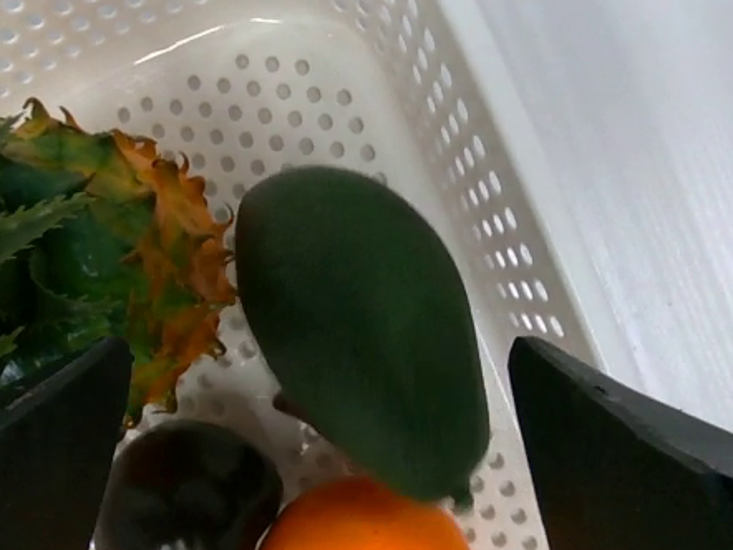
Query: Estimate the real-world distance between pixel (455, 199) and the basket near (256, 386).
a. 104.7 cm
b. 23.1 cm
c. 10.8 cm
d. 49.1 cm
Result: c
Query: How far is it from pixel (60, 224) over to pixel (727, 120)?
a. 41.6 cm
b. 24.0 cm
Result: b
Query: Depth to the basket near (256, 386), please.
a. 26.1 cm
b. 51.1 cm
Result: a
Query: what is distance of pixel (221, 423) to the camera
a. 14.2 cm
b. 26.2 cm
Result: b
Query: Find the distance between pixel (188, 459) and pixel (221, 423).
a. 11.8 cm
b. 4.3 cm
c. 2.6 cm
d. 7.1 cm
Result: b
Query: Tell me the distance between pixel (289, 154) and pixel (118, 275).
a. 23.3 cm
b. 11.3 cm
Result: b
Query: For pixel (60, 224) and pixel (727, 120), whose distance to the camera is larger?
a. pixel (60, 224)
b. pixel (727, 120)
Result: b
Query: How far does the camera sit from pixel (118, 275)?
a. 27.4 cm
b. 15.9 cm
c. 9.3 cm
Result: b
